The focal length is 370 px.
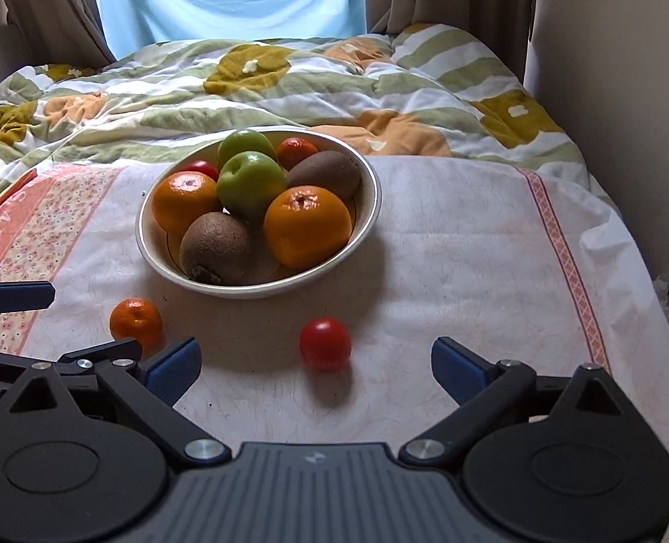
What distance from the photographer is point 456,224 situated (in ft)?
1.018

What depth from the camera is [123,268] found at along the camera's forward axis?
0.939ft

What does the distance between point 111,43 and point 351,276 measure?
1745mm

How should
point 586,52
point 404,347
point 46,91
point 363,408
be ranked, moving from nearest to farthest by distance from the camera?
1. point 363,408
2. point 404,347
3. point 586,52
4. point 46,91

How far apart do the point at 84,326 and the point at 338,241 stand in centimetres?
21.0

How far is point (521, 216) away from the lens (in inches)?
12.34

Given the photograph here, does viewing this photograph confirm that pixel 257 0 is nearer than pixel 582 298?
No

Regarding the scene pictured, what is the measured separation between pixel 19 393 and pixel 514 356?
0.260 m

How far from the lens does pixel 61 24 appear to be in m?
0.990

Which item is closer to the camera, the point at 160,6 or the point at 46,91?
the point at 46,91

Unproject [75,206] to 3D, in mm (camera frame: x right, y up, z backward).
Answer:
(-290, 70, -345)

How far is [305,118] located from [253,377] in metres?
0.676

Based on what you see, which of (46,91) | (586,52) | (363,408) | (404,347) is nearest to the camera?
(363,408)

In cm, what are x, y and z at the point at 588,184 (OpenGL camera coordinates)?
(46.1, 14.9, -55.4)

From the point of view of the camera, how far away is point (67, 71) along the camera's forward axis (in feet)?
3.541

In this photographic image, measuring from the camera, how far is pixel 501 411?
7.1 centimetres

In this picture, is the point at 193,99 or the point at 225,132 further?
the point at 193,99

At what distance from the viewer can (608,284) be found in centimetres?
25.2

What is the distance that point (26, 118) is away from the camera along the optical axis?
798mm

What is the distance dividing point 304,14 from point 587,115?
110.0 centimetres

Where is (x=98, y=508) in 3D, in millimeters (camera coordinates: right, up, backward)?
(-32, -34, -37)

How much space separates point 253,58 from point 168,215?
0.821 meters

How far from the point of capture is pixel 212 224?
249mm
